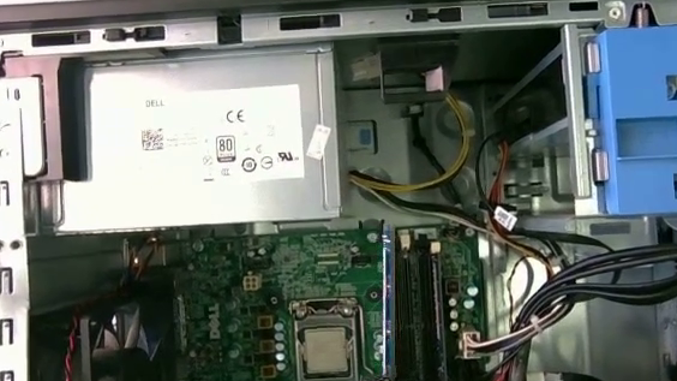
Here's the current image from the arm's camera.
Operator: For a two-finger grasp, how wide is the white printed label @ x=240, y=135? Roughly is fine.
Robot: My estimate is 0.04 metres.
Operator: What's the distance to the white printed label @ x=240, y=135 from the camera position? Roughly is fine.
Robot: Maybe 0.22 metres.
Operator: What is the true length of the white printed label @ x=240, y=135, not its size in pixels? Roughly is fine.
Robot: I'd say 0.08 metres.
